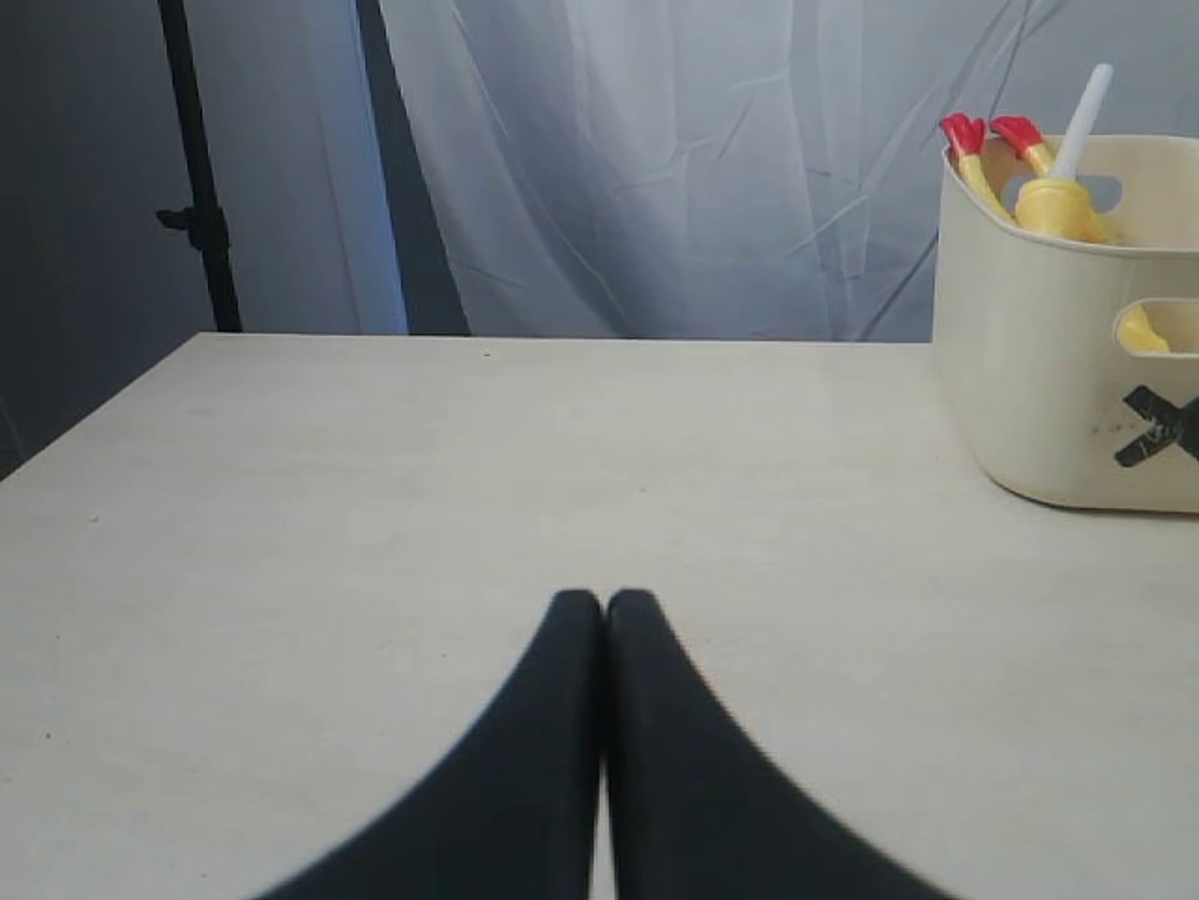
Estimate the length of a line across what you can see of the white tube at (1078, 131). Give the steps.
Real size ≈ 7.0 cm
Opposite edges: (1061, 176), (1104, 64)
Size in the image = sqrt((1104 - 1061)^2 + (176 - 64)^2) = 120 px
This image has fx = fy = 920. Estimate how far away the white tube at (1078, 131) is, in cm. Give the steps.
Depth = focal length * real size / size in the image = 920 * 7.0 / 120 = 53.7 cm
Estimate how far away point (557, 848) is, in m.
0.065
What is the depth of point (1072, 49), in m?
0.703
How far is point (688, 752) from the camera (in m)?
0.079
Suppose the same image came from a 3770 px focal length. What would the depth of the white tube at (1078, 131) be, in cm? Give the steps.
Depth = focal length * real size / size in the image = 3770 * 7.0 / 120 = 219.9 cm
